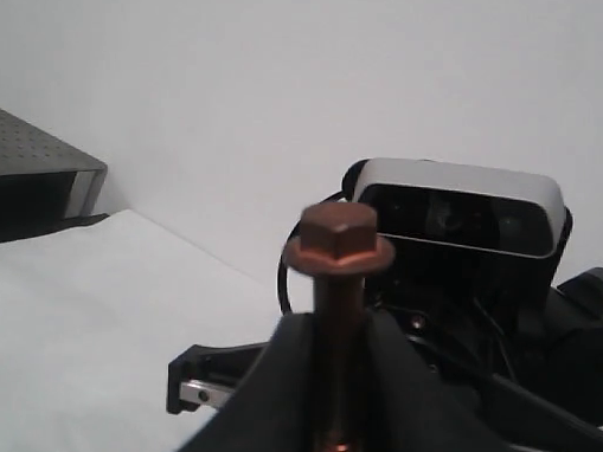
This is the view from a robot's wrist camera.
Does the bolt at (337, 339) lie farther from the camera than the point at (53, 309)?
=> No.
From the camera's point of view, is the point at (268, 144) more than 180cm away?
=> No.
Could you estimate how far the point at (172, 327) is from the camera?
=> Approx. 62.4cm.
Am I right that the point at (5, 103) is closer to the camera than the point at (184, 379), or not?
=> No.
